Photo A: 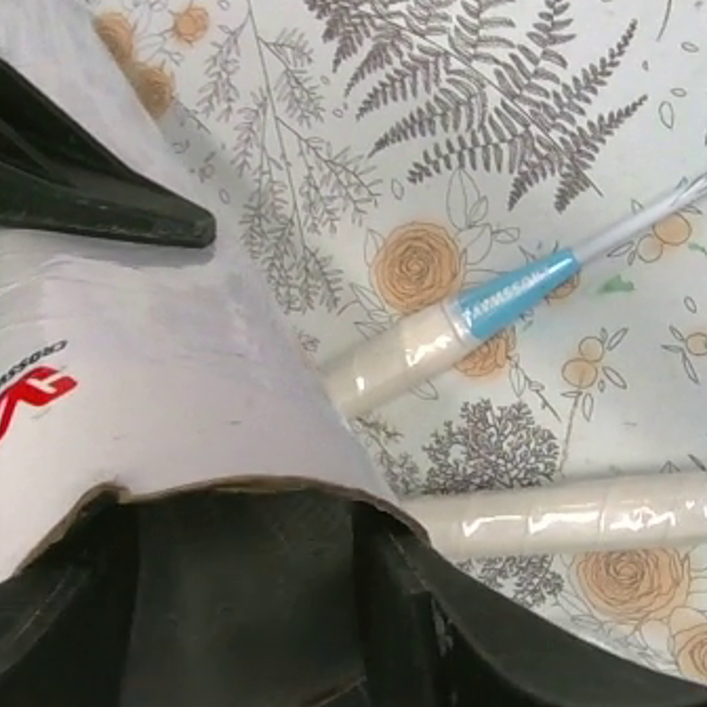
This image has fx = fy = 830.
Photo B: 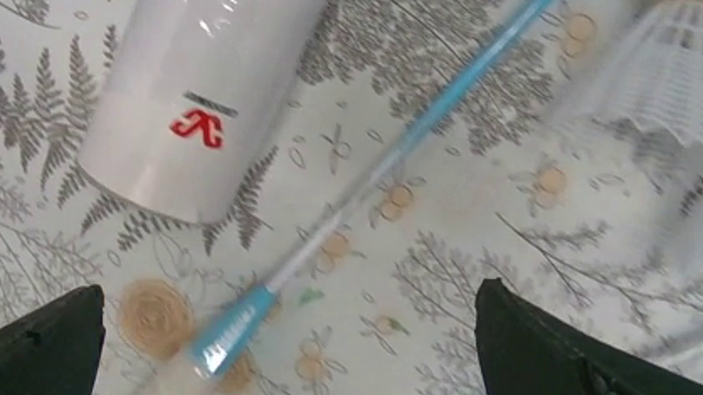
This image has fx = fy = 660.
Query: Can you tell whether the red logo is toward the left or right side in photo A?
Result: left
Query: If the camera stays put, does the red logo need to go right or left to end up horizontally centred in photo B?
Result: right
